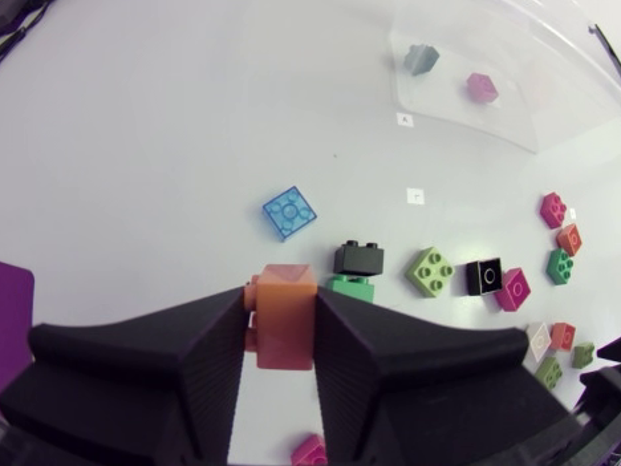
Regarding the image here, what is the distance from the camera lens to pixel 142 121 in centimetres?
25.1

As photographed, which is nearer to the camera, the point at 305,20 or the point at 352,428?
the point at 352,428

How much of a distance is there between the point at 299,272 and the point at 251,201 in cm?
15.6

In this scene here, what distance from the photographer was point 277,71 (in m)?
0.282

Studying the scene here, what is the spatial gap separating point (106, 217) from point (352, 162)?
0.763ft

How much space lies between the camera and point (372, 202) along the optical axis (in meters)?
0.264

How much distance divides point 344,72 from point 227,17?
166 millimetres

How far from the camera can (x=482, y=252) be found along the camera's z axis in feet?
0.888

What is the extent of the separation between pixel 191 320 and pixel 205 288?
0.180m

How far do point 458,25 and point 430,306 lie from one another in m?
0.344

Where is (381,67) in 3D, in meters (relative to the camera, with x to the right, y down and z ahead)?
(0.086, -0.188, 0.302)

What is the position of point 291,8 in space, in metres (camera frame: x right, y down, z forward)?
(-0.017, -0.287, 0.309)

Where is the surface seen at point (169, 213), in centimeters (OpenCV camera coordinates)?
(-12.1, -1.6, 23.7)

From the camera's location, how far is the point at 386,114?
287 millimetres

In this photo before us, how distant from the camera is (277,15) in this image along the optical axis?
0.303m

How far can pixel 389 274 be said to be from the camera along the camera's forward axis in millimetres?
253

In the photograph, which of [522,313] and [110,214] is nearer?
[110,214]

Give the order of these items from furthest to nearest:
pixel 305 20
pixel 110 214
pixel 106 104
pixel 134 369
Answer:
pixel 305 20 → pixel 106 104 → pixel 110 214 → pixel 134 369

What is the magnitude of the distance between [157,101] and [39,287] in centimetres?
22.8

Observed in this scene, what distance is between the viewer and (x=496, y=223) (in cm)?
28.0

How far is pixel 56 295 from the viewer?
0.204 metres

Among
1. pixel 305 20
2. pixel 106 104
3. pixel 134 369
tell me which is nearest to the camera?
pixel 134 369

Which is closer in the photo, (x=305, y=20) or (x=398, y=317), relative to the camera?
(x=398, y=317)
